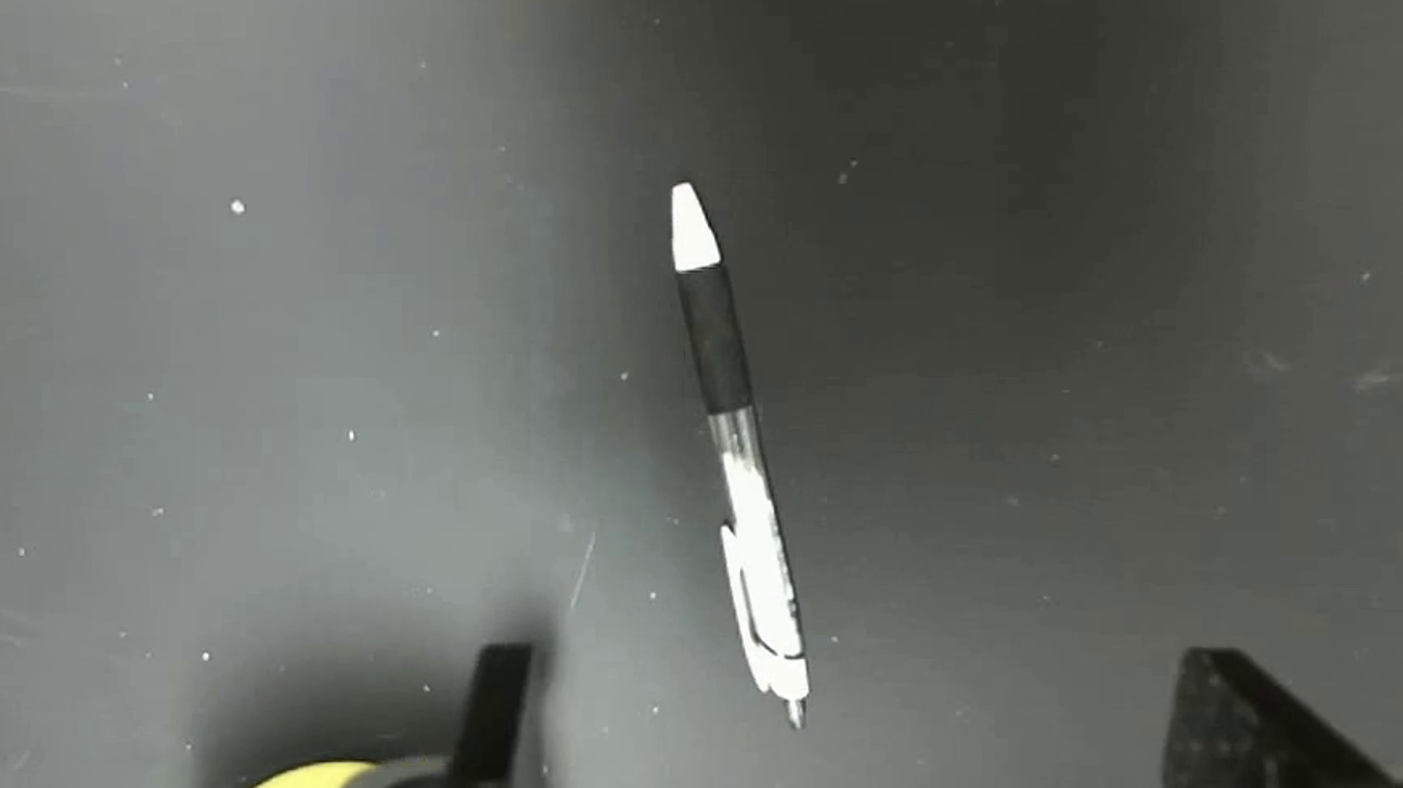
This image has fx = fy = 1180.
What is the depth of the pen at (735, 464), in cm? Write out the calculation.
Actual size ≈ 14.0 cm
Opposite edges: (677, 184), (789, 721)
Size in pixels = √((789 − 677)² + (721 − 184)²) = 549 px
Depth = focal length × actual size ÷ size in pixels = 1180 × 14.0 ÷ 549 = 30.1 cm
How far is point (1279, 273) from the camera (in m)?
0.286
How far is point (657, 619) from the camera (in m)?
0.309
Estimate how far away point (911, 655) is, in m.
0.311
